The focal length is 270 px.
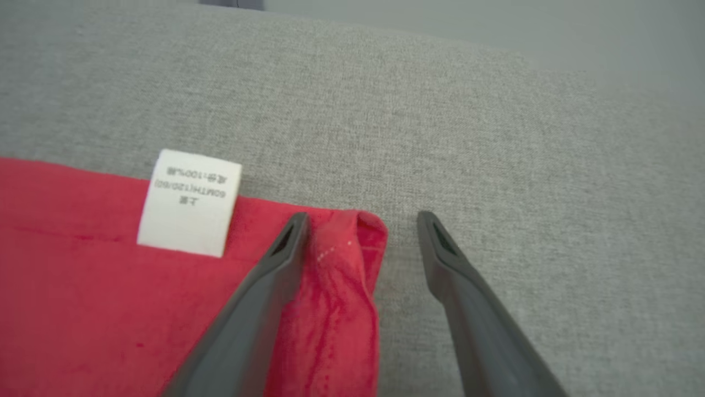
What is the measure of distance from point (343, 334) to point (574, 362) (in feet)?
0.271

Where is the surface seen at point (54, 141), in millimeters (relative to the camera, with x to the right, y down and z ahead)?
(-119, -22, 104)

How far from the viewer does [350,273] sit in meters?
0.086

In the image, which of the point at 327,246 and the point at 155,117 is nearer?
the point at 327,246

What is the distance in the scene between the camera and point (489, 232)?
109 mm

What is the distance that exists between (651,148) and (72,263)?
0.915 ft

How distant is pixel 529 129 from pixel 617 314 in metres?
0.090

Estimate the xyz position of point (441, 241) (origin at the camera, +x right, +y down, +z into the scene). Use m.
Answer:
(0.030, 0.015, 0.091)

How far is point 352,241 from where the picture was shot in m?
0.090

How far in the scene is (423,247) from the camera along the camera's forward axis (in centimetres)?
9.4

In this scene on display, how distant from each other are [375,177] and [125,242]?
0.307 feet

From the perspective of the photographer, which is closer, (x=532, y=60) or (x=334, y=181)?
(x=334, y=181)

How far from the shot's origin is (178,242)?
0.089 metres

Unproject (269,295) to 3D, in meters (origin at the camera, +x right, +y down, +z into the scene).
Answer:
(-0.021, 0.026, 0.071)

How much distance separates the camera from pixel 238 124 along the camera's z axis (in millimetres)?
118

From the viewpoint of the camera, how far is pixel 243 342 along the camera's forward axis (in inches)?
2.38

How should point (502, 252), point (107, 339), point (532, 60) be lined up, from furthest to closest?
point (532, 60), point (502, 252), point (107, 339)

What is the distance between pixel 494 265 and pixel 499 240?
1.1cm

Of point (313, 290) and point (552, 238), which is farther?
point (552, 238)

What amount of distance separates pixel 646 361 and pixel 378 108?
0.489 ft

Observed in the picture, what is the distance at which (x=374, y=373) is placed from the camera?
80 millimetres

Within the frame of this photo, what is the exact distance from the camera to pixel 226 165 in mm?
90

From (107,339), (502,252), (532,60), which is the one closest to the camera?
(107,339)
